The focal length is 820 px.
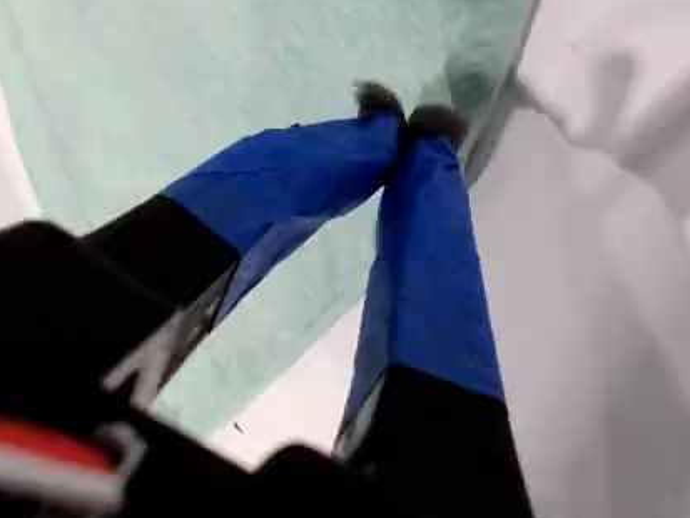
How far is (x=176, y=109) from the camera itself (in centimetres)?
26.6

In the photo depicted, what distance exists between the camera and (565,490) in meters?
0.201

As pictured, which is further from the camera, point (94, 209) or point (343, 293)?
point (94, 209)

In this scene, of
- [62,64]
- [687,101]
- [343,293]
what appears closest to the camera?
[687,101]

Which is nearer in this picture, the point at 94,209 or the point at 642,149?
the point at 642,149

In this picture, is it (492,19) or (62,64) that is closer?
(492,19)

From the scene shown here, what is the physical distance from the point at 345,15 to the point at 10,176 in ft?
0.747

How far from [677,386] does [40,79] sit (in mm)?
263

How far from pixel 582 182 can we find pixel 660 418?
0.055 m

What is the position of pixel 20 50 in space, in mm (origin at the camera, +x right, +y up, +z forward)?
(-129, 84, 334)

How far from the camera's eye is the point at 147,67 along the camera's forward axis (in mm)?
272

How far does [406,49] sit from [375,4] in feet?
0.048

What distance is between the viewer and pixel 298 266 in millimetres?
245

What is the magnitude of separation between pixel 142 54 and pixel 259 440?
0.447 feet

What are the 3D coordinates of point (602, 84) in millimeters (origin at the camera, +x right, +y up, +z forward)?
(54, 37, 169)

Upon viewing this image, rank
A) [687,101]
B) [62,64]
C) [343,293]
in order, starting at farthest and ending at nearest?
[62,64] → [343,293] → [687,101]

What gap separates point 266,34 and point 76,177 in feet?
0.441

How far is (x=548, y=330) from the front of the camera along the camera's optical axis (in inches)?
7.65

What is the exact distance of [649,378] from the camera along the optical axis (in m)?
0.179

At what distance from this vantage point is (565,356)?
0.193m

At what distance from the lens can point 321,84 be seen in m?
0.214

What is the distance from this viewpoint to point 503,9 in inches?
6.82

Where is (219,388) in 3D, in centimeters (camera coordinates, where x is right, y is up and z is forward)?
(-4.4, -4.5, 29.6)
